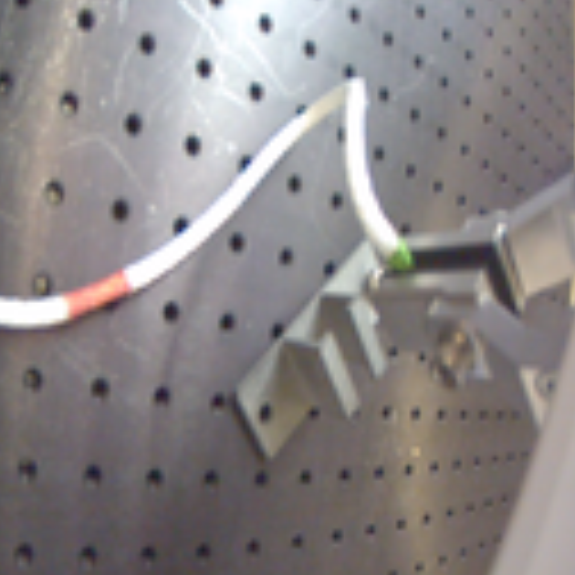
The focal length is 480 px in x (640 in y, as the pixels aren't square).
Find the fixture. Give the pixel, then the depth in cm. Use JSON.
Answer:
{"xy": [321, 376], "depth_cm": 19.5}

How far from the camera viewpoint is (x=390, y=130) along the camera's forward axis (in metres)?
0.244

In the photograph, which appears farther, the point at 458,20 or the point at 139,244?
the point at 458,20

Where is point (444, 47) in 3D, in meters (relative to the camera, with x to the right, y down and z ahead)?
(0.097, -0.111, 0.271)

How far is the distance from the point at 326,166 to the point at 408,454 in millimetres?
131

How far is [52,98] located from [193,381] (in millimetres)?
97

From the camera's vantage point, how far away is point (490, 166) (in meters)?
0.302

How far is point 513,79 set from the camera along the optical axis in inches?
12.63

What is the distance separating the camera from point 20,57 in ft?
0.469

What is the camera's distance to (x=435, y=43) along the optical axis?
0.873 ft

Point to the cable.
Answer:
(244,189)

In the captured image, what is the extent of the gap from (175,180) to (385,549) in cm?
19.0

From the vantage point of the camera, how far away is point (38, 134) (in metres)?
0.148

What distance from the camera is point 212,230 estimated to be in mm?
185

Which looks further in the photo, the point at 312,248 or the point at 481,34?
the point at 481,34

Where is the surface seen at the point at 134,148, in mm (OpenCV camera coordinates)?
(-57, -39, 169)

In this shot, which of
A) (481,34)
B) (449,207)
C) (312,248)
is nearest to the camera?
(312,248)

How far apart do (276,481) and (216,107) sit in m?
0.125

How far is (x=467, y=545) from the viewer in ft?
1.002
